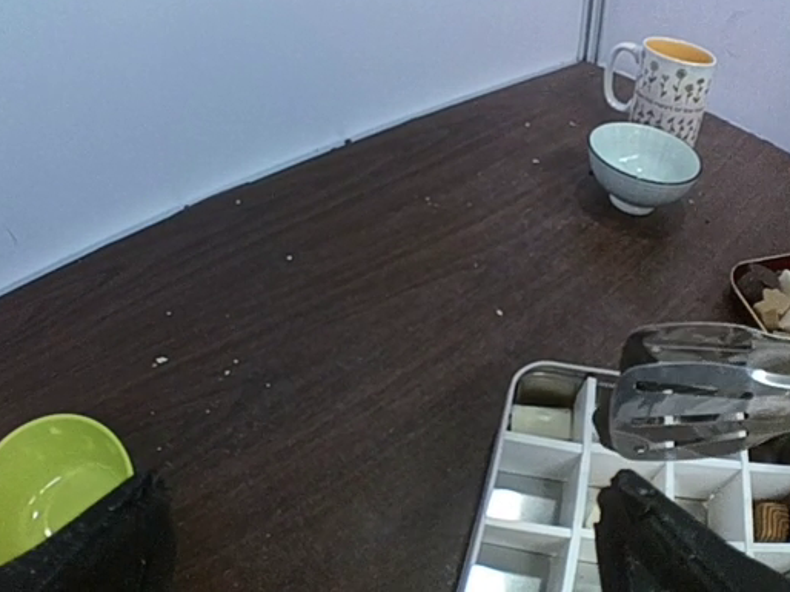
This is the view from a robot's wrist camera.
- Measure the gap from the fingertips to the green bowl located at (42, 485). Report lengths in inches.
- Estimated at 11.0 in.
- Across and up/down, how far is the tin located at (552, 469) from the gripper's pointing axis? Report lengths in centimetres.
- It's 8.7 cm right and 12.2 cm down in the gripper's frame.
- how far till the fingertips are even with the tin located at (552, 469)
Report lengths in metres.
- I'd say 0.108 m.
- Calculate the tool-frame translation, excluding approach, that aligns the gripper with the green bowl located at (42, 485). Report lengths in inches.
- Move 8.3 in left and 6.1 in down.
